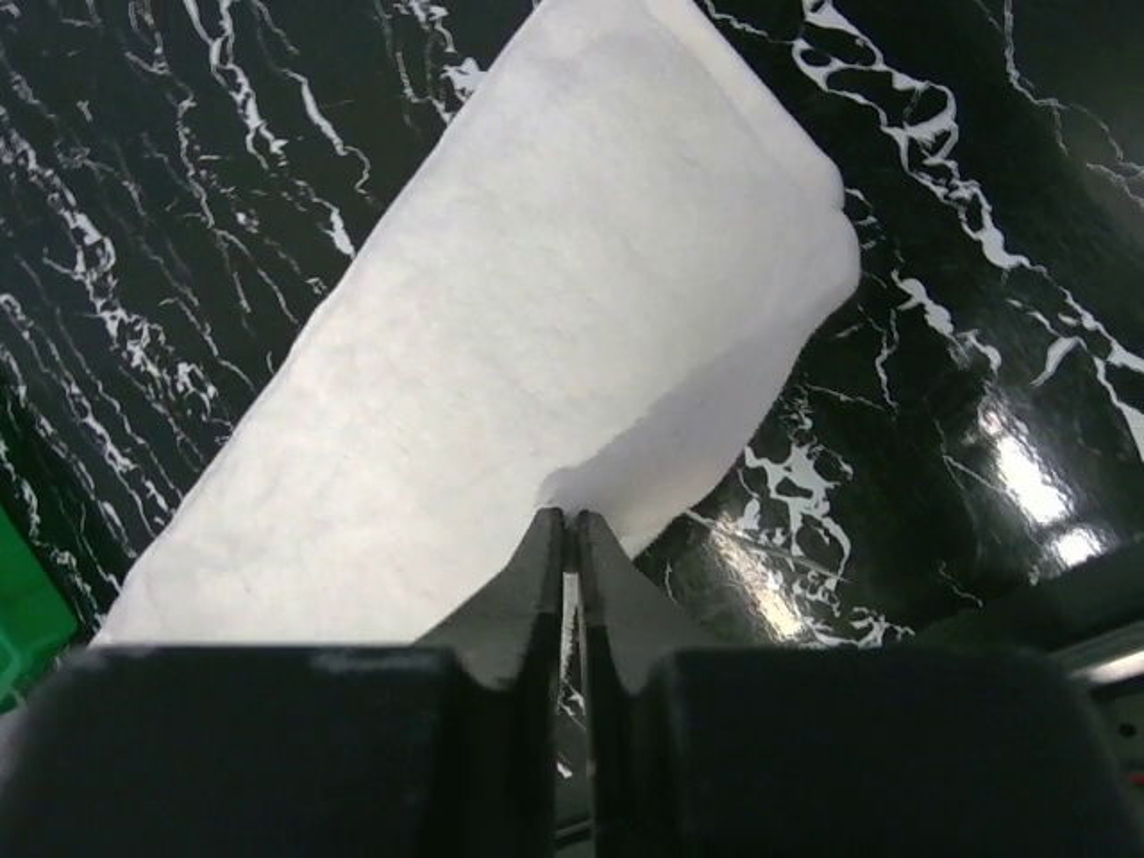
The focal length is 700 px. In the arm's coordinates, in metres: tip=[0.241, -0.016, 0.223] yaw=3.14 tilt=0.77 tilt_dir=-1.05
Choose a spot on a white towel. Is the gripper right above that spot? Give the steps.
White towel: pixel (574, 317)
Spot straight below the gripper: (770, 388)
Error right in the picture ≈ -0.063 m
Error up in the picture ≈ 0.037 m
Picture right, in the arm's axes = (cos(yaw), sin(yaw)) = (cos(3.14), sin(3.14)) = (-1.000, 0.002)
Picture up, in the arm's axes = (-sin(yaw), cos(yaw)) = (-0.002, -1.000)
Move = error right · picture right + error up · picture up = -0.063 · (-1.000, 0.002) + 0.037 · (-0.002, -1.000) = (0.063, -0.037) m
Target = tip + move = (0.241, -0.016) + (0.063, -0.037) = (0.304, -0.053) m
Length of the move = √(0.063² + (-0.037)²) = 0.073 m
Lined up (within 0.02 m)? 0.073 ≥ 0.02, so no
